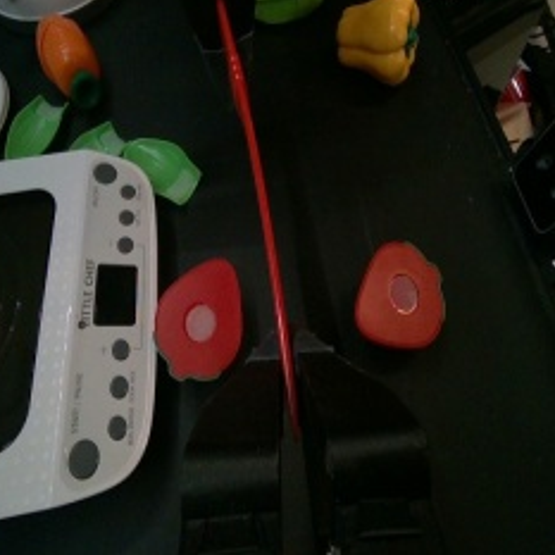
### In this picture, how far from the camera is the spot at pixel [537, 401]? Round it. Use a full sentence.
The distance from the camera to the spot at pixel [537, 401] comes out to 17 cm.

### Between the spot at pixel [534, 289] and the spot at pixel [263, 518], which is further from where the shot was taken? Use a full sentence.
Comparing the spot at pixel [534, 289] and the spot at pixel [263, 518], the more distant object is the spot at pixel [534, 289].

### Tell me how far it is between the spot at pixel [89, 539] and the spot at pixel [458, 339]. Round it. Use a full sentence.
The distance from the spot at pixel [89, 539] to the spot at pixel [458, 339] is 18 cm.

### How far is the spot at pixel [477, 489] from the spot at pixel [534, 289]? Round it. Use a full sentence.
The spot at pixel [534, 289] lies at a distance from the spot at pixel [477, 489] of about 9 cm.

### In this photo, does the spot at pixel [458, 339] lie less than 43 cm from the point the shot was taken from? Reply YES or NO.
YES

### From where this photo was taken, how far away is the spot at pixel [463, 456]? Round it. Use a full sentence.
The distance from the camera to the spot at pixel [463, 456] comes out to 17 cm.

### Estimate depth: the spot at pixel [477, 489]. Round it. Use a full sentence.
Relative to the camera, the spot at pixel [477, 489] sits at a depth of 16 cm.

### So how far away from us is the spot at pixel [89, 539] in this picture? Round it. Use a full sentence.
From where the picture was taken, the spot at pixel [89, 539] is about 16 cm away.

